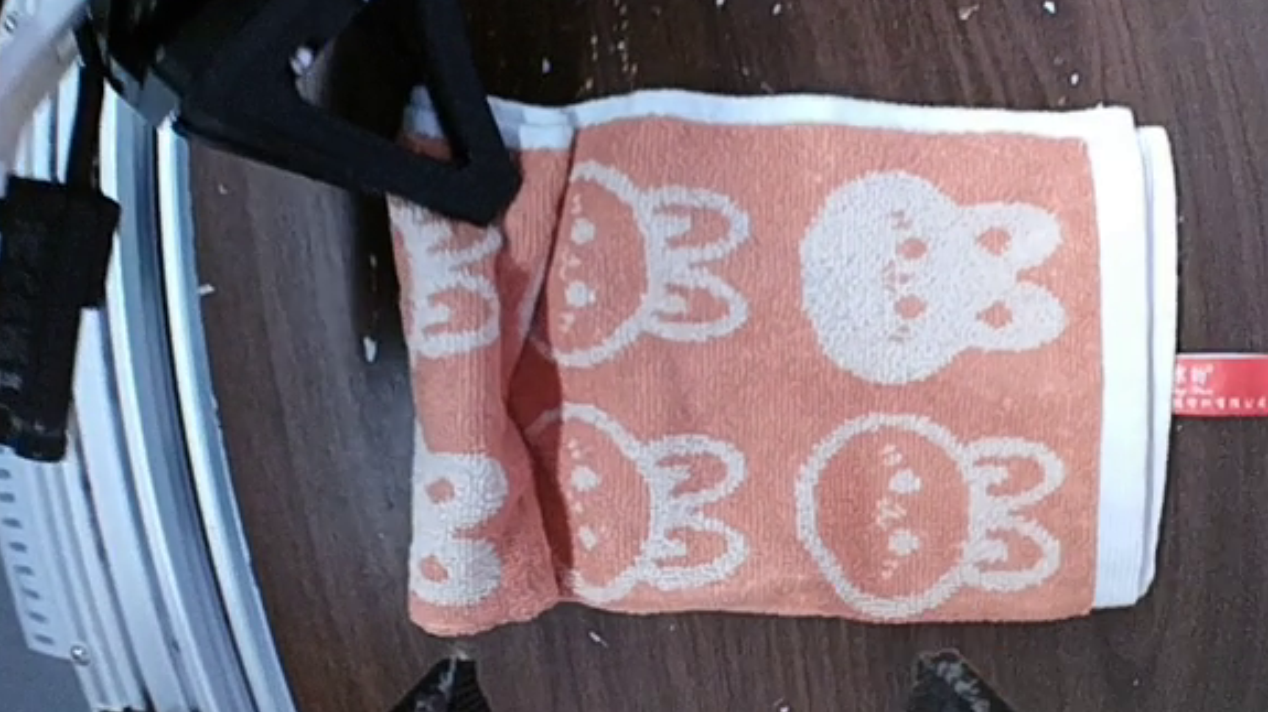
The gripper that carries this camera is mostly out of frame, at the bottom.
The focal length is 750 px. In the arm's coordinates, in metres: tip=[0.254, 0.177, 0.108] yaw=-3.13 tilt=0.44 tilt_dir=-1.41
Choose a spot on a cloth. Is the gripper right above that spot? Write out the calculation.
Cloth: pixel (777, 356)
Where the gripper would land: (725, 520)
Offset right in the image ≈ 0.013 m
Offset up in the image ≈ 0.041 m
Image right, in the arm's axes = (cos(yaw), sin(yaw)) = (cos(-3.13), sin(-3.13)) = (-1.000, -0.012)
Image up, in the arm's axes = (-sin(yaw), cos(yaw)) = (0.012, -1.000)
Move = offset right × image right + offset up × image up = 0.013 × (-1.000, -0.012) + 0.041 × (0.012, -1.000) = (-0.013, -0.041) m
New position = tip + move = (0.254, 0.177) + (-0.013, -0.041) = (0.241, 0.136) m
Distance to move = √((-0.013)² + (-0.041)²) = 0.043 m
Lined up (within 0.02 m)? 0.043 ≥ 0.02, so no
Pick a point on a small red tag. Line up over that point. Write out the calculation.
Small red tag: pixel (1213, 384)
Where the gripper would land: (725, 520)
Offset right in the image ≈ 0.141 m
Offset up in the image ≈ 0.027 m
Image right, in the arm's axes = (cos(yaw), sin(yaw)) = (cos(-3.13), sin(-3.13)) = (-1.000, -0.012)
Image up, in the arm's axes = (-sin(yaw), cos(yaw)) = (0.012, -1.000)
Move = offset right × image right + offset up × image up = 0.141 × (-1.000, -0.012) + 0.027 × (0.012, -1.000) = (-0.141, -0.029) m
New position = tip + move = (0.254, 0.177) + (-0.141, -0.029) = (0.113, 0.148) m
Distance to move = √((-0.141)² + (-0.029)²) = 0.144 m
Lined up already (within 0.02 m)? 0.144 ≥ 0.02, so no
